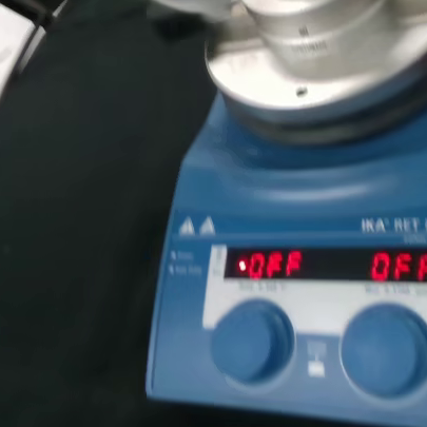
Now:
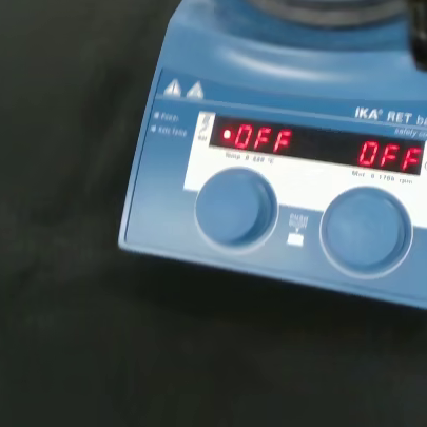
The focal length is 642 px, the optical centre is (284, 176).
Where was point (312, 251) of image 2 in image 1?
[335, 380]
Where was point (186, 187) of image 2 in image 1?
[204, 325]
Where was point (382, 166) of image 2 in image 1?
[395, 278]
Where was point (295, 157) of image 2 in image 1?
[307, 280]
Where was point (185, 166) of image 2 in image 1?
[202, 303]
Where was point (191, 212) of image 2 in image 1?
[211, 351]
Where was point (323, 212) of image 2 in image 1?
[340, 336]
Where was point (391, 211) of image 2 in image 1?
[409, 326]
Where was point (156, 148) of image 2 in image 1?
[175, 288]
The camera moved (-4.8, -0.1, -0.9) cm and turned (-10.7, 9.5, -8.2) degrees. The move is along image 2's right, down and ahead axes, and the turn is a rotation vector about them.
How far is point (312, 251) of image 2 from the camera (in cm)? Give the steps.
Match in image 1: (335, 380)
Lens distortion: small
Corrected for the turn = (335, 380) rotated by (10.7, -9.5, 8.2) degrees = (208, 252)
Parallax in x = 208 − 312 = -104 px
Pixels from centre = 208 − 284 = -76 px
Depth = (focal length × move right − pixels from centre × move ahead) ÷ parallax = (642 × (-4.8) − (-76) × (-0.9)) ÷ (-104) = (-3081.6 − 68.4) ÷ (-104) = -3150 ÷ (-104) = 30.3 cm
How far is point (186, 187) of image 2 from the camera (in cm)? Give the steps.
Match in image 1: (204, 325)
Lens distortion: small
Corrected for the turn = (204, 325) rotated by (10.7, -9.5, 8.2) degrees = (84, 185)
Parallax in x = 84 − 186 = -102 px
Pixels from centre = 84 − 284 = -200 px
Depth = (focal length × move right − pixels from centre × move ahead) ÷ parallax = (642 × (-4.8) − (-200) × (-0.9)) ÷ (-102) = (-3081.6 − 180) ÷ (-102) = -3261.6 ÷ (-102) = 32.0 cm
